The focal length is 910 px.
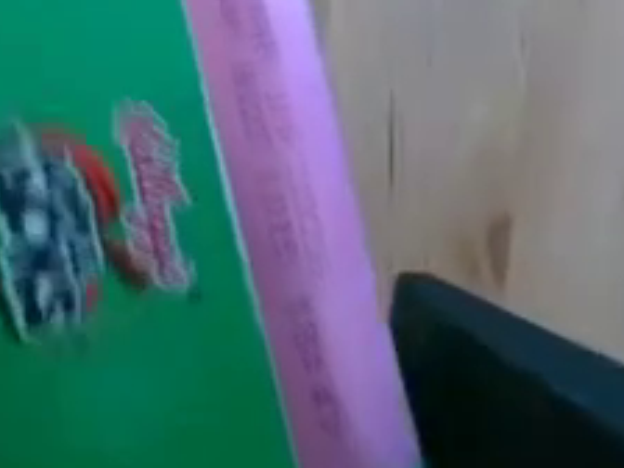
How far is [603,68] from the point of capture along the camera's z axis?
0.21 metres

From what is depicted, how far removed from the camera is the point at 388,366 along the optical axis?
0.08 metres

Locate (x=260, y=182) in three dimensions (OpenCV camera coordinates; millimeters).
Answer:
(-5, -5, 81)

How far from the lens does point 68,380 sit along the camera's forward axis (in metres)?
0.08

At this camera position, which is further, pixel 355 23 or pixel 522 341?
pixel 355 23

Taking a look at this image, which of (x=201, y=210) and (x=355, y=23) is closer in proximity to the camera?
(x=201, y=210)

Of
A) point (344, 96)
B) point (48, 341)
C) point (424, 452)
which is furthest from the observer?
point (344, 96)

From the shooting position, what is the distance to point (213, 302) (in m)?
0.08

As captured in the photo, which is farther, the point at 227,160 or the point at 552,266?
the point at 552,266

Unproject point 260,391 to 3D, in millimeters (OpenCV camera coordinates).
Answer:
(-5, 13, 80)

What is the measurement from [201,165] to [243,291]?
0.01m

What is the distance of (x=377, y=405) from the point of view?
8.3 cm

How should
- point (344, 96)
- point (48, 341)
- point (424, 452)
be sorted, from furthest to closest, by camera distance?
point (344, 96) > point (424, 452) > point (48, 341)

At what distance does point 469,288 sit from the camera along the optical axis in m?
0.21

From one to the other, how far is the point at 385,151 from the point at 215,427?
0.13m

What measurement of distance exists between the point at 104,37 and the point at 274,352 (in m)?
0.03

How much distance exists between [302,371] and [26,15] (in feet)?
0.13

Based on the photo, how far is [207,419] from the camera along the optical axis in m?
0.08

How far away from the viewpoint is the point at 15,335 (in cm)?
7.9

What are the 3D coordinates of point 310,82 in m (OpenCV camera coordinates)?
(0.000, -0.014, 0.083)

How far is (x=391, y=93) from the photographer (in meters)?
0.20

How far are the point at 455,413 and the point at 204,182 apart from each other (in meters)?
0.04
